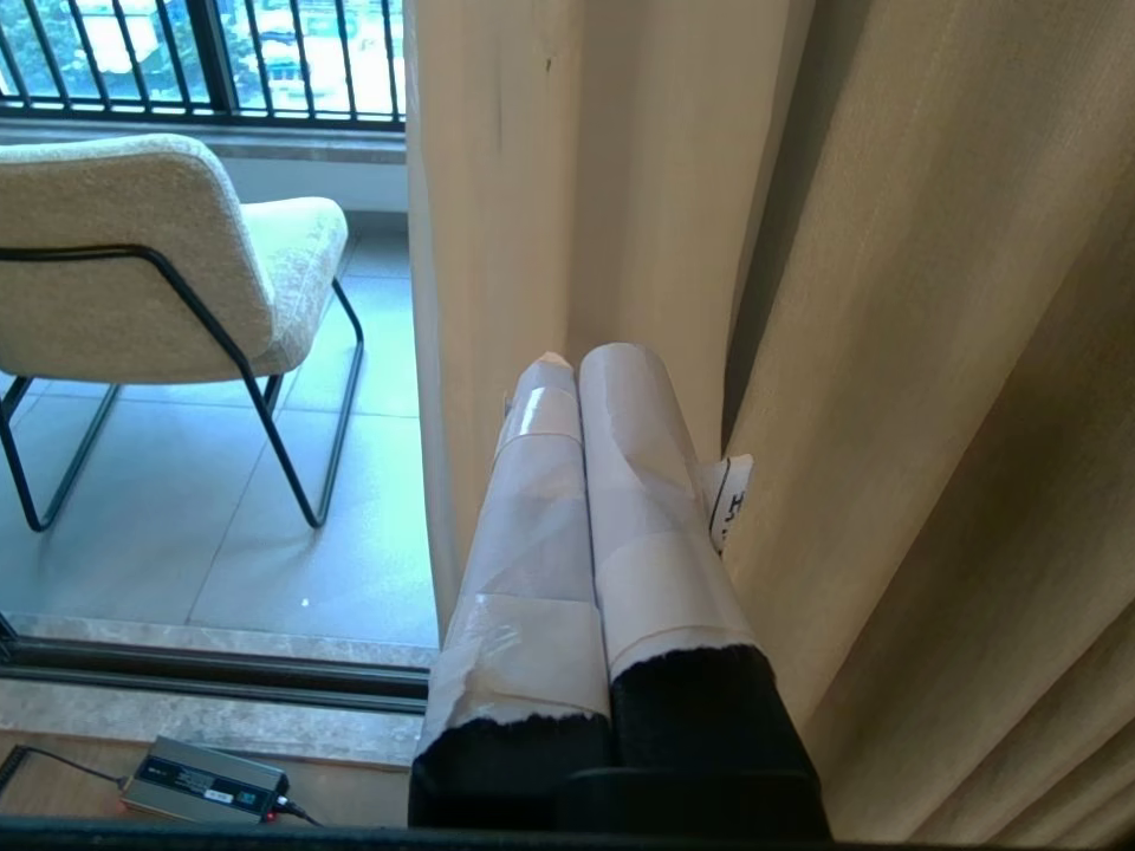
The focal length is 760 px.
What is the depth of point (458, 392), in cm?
45.8
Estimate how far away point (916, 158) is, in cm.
36.1
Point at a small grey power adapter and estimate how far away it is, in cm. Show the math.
Position in the image: (205, 784)
Endpoints: (136, 769), (277, 805)
Size in pixels = sqrt((277 - 136)^2 + (805 - 769)^2) = 146 px
True size: about 22.7 cm
Distance from the camera = focal length * true size / size in pixels = 760 * 22.7 / 146 = 118.2 cm
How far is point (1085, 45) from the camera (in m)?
0.302
